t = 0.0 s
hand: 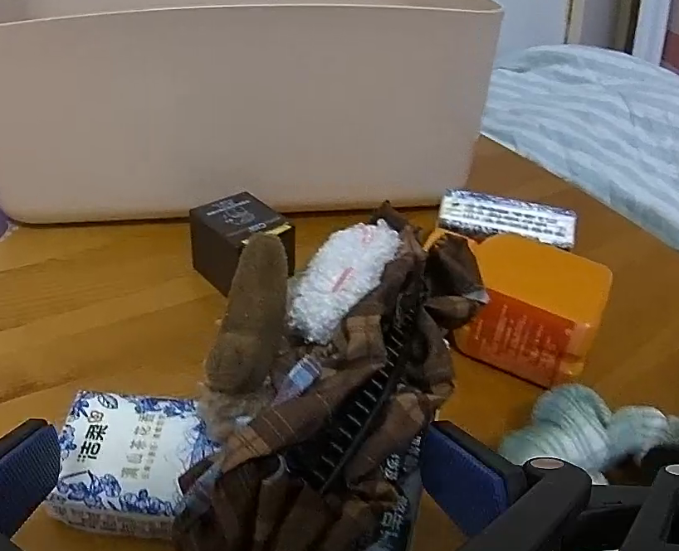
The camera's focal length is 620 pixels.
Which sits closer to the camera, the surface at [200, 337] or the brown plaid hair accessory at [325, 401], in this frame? the brown plaid hair accessory at [325, 401]
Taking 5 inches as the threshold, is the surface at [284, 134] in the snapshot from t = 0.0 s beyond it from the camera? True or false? true
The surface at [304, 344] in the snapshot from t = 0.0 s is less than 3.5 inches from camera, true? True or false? false
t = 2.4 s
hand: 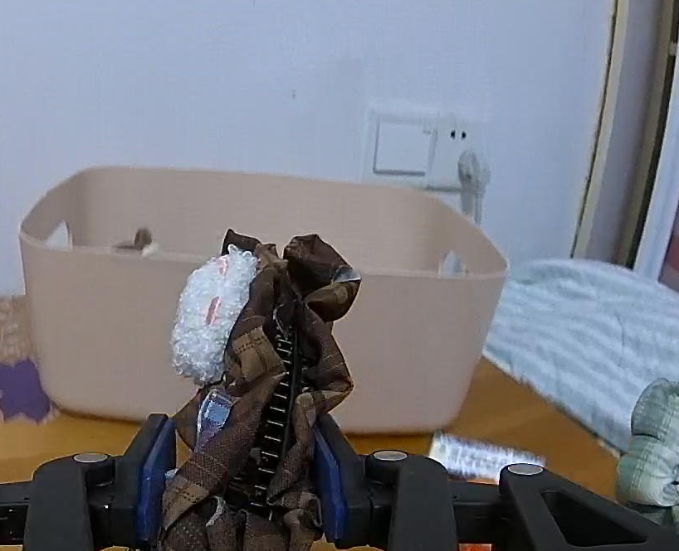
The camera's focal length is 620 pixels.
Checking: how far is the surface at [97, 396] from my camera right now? 13.4 inches
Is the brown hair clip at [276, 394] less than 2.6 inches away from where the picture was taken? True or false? false
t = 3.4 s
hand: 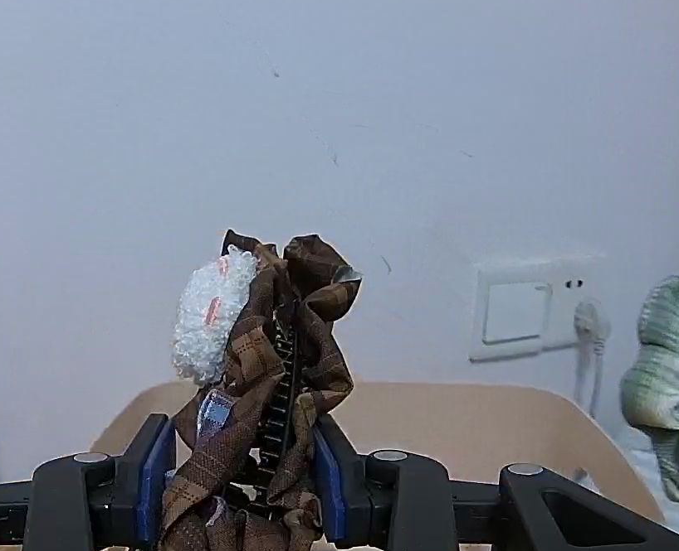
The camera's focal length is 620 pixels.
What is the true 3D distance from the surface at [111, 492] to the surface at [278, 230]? 14.0 inches
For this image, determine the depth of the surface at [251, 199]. 17.0 inches
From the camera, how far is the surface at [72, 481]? 3.4 inches
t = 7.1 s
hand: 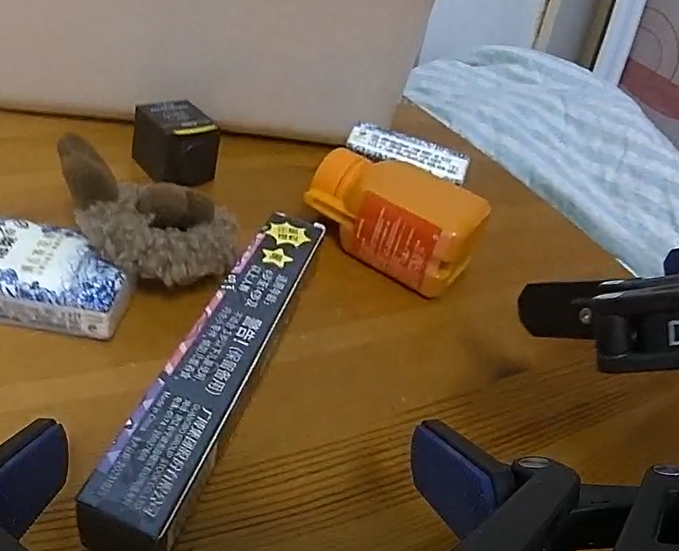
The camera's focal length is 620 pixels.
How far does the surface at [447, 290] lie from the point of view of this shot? 11.6 inches
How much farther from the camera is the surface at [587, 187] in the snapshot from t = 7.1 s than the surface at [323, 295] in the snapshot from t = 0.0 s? 13.0 inches
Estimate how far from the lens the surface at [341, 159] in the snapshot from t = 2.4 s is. 24.3 inches
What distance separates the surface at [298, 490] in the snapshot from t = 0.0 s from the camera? 5.0 inches
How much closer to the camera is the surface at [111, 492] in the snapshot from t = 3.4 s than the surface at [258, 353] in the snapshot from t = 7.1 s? 3.9 inches
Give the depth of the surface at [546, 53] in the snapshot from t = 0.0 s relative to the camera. 22.2 inches
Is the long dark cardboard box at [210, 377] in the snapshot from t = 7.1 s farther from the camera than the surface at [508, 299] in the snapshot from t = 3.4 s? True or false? false
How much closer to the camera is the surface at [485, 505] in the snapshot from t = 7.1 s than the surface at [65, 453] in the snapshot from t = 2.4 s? 8.5 inches
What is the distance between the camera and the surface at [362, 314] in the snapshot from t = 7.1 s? 10.4 inches
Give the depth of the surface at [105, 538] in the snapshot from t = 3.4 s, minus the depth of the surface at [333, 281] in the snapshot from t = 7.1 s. -7.3 inches
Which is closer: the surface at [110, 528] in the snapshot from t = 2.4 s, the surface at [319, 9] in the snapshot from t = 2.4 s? the surface at [110, 528] in the snapshot from t = 2.4 s
